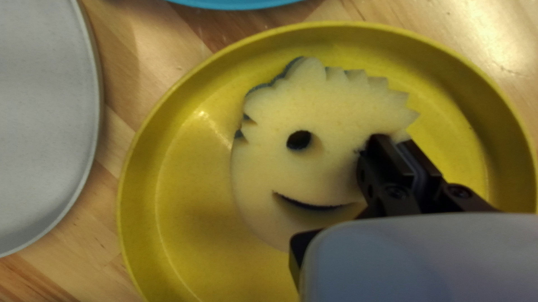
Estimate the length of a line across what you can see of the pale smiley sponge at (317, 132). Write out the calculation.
Real size: about 10.5 cm
Opposite edges: (254, 232), (357, 69)
Apparent size = sqrt((357 - 254)^2 + (232 - 69)^2) = 193 px
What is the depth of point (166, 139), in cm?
18.2
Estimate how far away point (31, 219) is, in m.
0.206
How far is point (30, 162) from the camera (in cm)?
19.5
